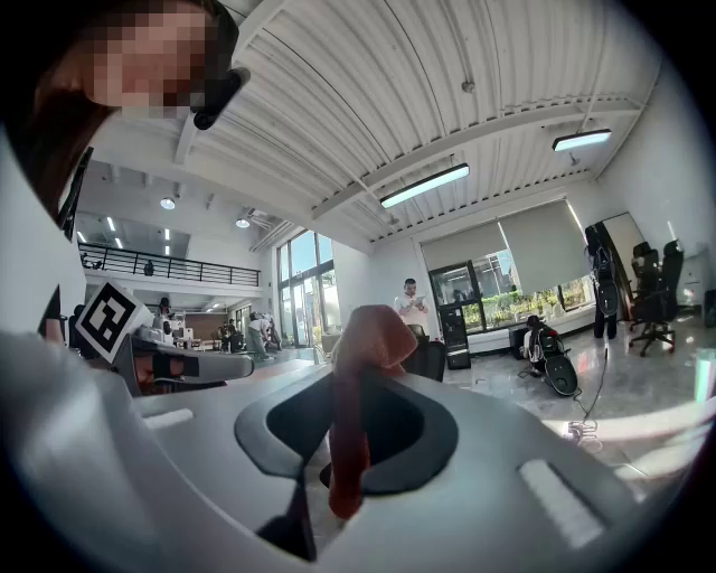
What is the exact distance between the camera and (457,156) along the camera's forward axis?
181.3 cm

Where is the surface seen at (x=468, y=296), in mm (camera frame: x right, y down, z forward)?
(2478, 312, 3257)

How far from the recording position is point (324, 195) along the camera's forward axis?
2.422 metres

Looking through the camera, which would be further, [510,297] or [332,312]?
[332,312]

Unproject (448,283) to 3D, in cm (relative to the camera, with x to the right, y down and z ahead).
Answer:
(211.8, 4.6, 352.0)

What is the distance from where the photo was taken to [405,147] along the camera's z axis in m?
1.707

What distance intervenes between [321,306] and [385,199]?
4.278m

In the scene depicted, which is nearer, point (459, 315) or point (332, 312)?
point (459, 315)

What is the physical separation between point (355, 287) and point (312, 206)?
8.361ft

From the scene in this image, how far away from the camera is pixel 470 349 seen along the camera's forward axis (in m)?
2.949

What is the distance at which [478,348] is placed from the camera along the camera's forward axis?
9.350 feet

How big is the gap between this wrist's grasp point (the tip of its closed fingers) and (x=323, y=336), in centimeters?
512.2

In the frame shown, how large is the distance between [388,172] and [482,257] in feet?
9.029

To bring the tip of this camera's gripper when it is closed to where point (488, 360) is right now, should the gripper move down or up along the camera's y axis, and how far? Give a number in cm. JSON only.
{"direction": "down", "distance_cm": 141.0}

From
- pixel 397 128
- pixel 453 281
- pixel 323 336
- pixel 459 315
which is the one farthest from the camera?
pixel 323 336

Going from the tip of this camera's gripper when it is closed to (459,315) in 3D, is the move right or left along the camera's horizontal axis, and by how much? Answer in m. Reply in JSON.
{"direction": "right", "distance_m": 1.836}

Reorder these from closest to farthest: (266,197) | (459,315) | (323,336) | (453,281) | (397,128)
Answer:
(397,128) → (266,197) → (459,315) → (453,281) → (323,336)

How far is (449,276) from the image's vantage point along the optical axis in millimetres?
3514

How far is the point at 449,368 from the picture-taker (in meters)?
2.609

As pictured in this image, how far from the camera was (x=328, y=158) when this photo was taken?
1781 millimetres

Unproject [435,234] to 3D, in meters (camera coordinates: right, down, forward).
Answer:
(1.874, -1.084, 3.584)

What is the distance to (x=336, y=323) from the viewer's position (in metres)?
5.251

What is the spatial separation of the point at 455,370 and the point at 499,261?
2406mm

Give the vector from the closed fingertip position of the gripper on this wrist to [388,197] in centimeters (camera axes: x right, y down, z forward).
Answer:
(48.3, -120.9, 205.0)

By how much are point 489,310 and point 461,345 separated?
3.840ft

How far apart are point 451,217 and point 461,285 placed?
1512 millimetres

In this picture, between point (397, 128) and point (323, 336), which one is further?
point (323, 336)
